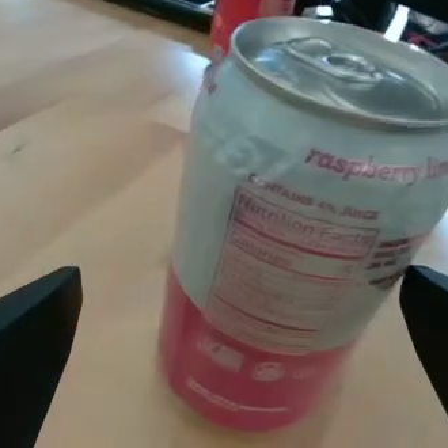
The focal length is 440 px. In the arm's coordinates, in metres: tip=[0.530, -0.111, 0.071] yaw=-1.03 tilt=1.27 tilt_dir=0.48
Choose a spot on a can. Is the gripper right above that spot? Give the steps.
Can: at (323, 163)
Going straight down, the gripper lands at: (234, 285)
Error right in the image ~ 0.009 m
Error up in the image ~ -0.002 m
Image right, in the arm's axes = (cos(yaw), sin(yaw)) = (cos(-1.03), sin(-1.03)) = (0.515, -0.857)
Image up, in the arm's axes = (-sin(yaw), cos(yaw)) = (0.857, 0.515)
Move = error right * image right + error up * image up = 0.009 * (0.515, -0.857) + (-0.002) * (0.857, 0.515) = (0.003, -0.009) m
New position = tip + move = (0.530, -0.111) + (0.003, -0.009) = (0.533, -0.120) m
Distance to move = sqrt(0.003**2 + (-0.009)**2) = 0.009 m
Lined up (within 0.02 m)? 0.009 < 0.02, so yes
